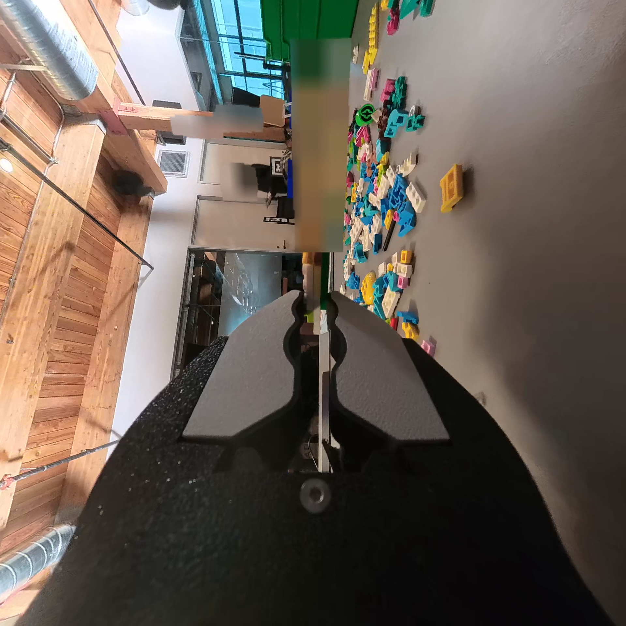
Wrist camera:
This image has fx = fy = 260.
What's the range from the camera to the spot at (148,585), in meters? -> around 0.039 m
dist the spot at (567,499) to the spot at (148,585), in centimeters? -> around 10.2 cm
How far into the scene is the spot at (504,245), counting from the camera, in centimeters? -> around 9.8 cm
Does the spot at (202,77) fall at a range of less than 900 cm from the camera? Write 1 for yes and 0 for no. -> 1
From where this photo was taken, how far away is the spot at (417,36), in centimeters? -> around 17.5 cm
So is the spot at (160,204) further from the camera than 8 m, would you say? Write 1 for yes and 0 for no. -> 0
